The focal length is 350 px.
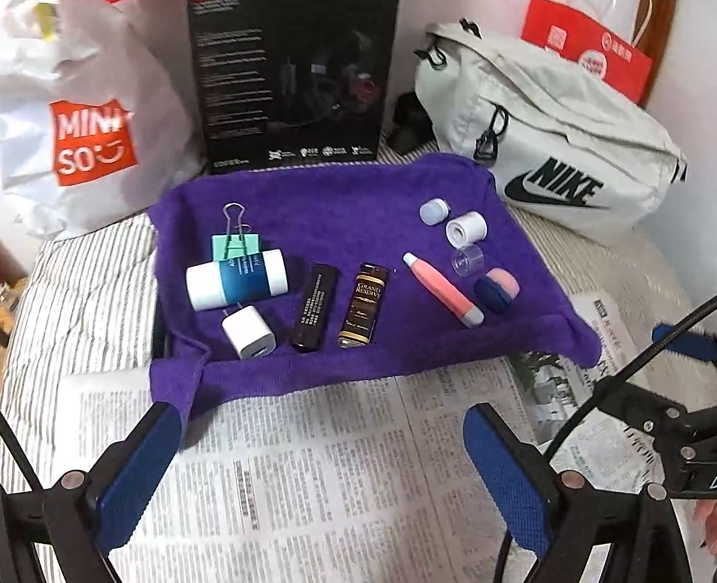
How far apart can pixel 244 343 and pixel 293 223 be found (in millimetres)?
148

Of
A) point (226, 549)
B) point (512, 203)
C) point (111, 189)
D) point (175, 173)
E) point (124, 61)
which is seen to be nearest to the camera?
point (226, 549)

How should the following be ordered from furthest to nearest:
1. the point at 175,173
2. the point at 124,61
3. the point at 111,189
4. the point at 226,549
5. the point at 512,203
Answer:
the point at 512,203
the point at 175,173
the point at 111,189
the point at 124,61
the point at 226,549

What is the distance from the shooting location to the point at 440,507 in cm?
19.5

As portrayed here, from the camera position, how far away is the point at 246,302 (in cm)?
25.6

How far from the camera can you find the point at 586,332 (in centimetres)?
25.8

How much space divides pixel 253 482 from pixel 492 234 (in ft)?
1.04

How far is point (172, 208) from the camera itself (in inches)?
11.22

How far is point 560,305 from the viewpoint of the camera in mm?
265

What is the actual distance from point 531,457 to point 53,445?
0.31 meters

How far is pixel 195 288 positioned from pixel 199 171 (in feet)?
0.68

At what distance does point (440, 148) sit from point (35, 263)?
528mm

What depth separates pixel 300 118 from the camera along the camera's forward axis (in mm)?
351

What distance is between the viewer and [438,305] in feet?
0.95

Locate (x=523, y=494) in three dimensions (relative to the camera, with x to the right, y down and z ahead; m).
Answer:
(0.043, 0.050, 0.070)

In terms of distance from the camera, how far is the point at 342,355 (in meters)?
0.22

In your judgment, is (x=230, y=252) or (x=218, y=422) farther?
(x=230, y=252)

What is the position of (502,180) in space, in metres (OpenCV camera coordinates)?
(0.170, -0.130, 0.368)

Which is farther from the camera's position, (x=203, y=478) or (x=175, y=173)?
(x=175, y=173)

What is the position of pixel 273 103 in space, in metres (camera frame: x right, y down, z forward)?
(-0.086, -0.203, 0.326)

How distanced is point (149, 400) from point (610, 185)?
20.18 inches

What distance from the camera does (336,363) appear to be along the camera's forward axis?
0.22m
